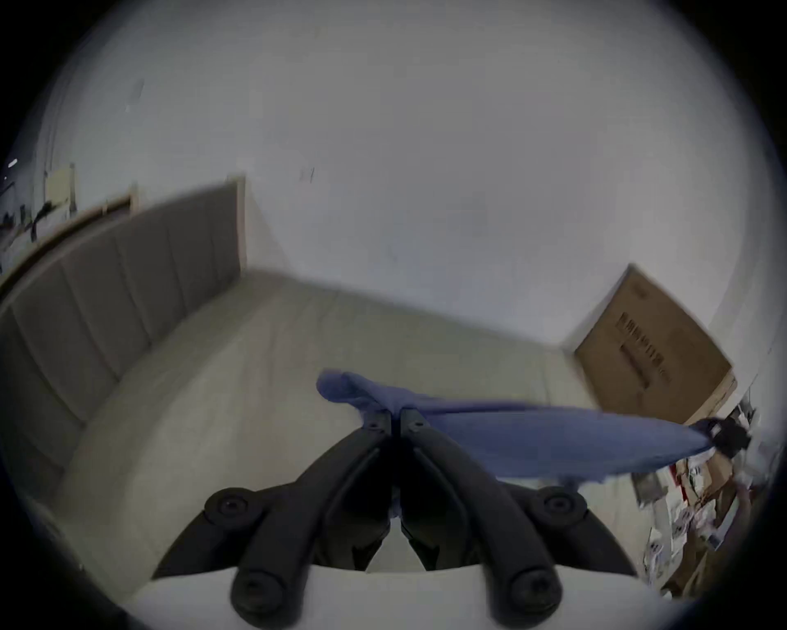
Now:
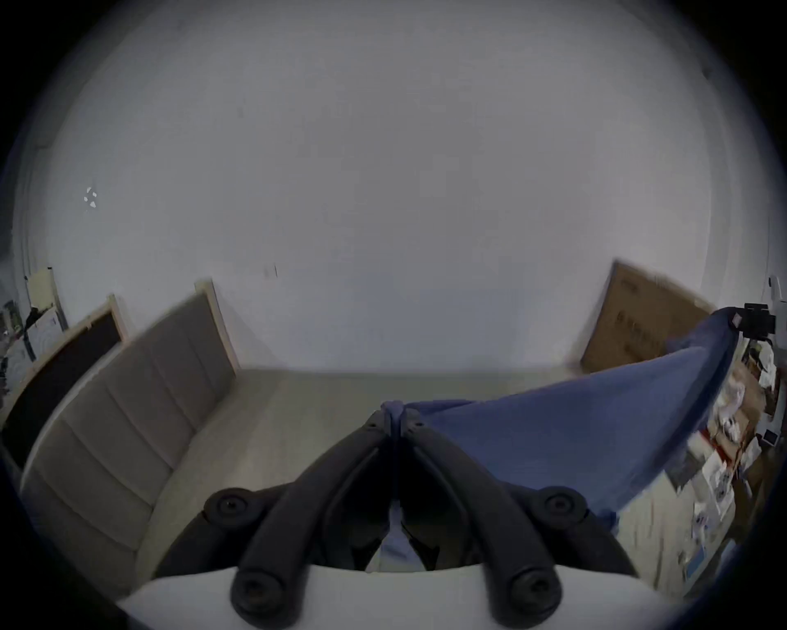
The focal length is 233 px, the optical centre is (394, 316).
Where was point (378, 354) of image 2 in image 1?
[387, 279]
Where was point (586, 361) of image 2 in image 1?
[580, 351]
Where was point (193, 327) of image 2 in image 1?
[215, 209]
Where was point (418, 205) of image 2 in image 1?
[465, 147]
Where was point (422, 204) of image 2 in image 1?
[469, 147]
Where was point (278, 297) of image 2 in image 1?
[307, 199]
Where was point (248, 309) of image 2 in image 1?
[273, 206]
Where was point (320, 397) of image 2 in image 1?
[321, 304]
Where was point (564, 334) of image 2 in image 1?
[567, 317]
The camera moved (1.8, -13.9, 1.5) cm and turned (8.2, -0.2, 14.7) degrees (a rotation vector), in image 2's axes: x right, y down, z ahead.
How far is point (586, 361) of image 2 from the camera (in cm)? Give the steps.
In image 1: (580, 351)
Lens distortion: too large to triangulate
Depth ≈ 81.0 cm
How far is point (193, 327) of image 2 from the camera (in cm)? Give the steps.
In image 1: (215, 209)
Lens distortion: too large to triangulate
Depth ≈ 56.2 cm
